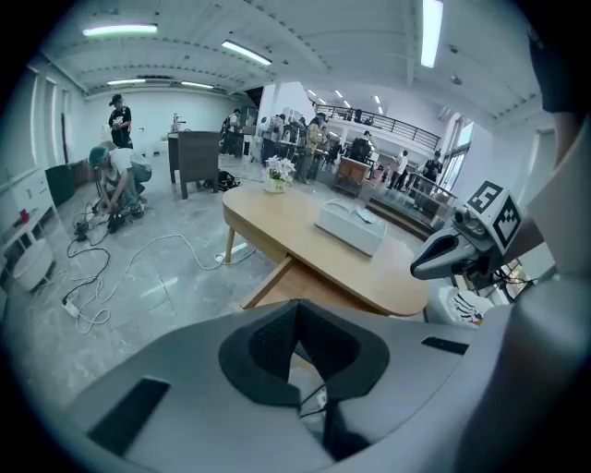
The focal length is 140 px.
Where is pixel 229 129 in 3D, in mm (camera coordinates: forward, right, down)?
(4173, -2456, -3751)

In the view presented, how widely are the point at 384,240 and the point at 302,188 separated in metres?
2.365

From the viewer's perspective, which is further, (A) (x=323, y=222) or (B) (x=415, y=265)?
(A) (x=323, y=222)

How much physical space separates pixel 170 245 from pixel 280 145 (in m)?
4.089

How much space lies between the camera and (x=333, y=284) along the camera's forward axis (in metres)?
0.473

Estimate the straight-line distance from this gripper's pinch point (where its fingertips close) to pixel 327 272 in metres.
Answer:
0.284

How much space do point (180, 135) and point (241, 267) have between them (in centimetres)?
151.0

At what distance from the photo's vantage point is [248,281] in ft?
2.649

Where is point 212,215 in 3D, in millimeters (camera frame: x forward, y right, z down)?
(1297, -852, -160)

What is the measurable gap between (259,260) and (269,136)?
12.230 feet

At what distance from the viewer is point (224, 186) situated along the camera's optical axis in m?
1.865

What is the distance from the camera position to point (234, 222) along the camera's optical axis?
613 millimetres

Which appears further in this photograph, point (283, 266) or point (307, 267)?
point (307, 267)

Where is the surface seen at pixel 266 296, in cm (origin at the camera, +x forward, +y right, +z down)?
(41.3, -9.4, 20.6)

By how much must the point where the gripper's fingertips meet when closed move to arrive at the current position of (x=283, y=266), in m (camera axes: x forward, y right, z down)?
(0.317, -0.046, 0.057)

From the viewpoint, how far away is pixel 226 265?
0.860m

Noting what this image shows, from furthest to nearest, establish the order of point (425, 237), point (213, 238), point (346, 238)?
point (425, 237), point (213, 238), point (346, 238)

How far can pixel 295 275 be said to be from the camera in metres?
0.482

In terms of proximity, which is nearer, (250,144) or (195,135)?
(195,135)

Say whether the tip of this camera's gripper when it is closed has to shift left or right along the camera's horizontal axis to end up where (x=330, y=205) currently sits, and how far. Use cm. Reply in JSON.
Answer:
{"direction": "right", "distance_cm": 13.3}

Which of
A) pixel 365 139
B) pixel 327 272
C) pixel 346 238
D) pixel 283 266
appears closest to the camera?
pixel 327 272

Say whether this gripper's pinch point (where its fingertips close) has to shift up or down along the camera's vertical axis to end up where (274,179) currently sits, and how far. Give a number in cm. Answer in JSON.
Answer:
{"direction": "up", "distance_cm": 34.3}

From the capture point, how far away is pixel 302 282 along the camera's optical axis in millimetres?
467

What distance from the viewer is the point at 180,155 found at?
1.141 m

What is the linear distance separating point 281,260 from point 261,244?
0.106 m

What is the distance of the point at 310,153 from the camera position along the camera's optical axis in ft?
10.120

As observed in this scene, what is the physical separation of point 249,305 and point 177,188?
2.224m
